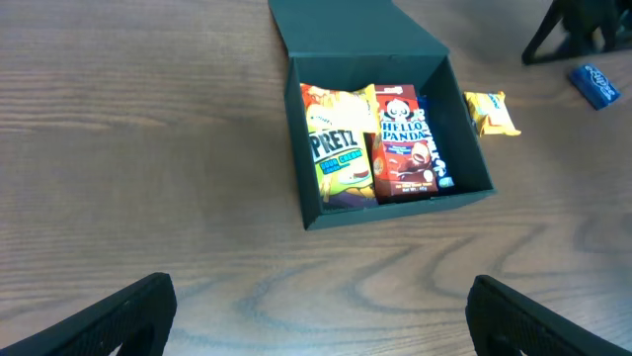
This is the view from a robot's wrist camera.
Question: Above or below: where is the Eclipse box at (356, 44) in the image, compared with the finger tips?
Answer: Above.

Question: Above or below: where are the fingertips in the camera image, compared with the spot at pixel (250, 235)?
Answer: Below.

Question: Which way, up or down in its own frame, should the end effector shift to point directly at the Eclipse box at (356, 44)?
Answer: Up.

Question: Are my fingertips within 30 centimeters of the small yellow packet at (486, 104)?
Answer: Nope.

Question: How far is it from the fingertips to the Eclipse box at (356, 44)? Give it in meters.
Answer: About 0.351 meters.

